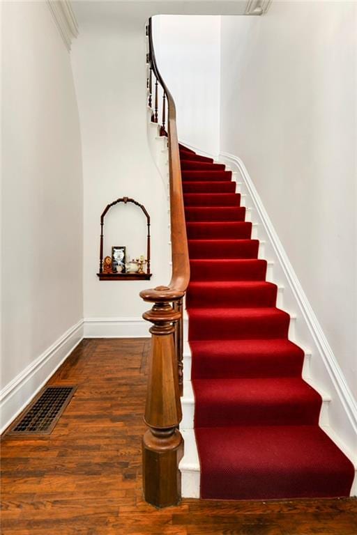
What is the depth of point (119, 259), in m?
3.77
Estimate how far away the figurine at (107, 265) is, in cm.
376.8
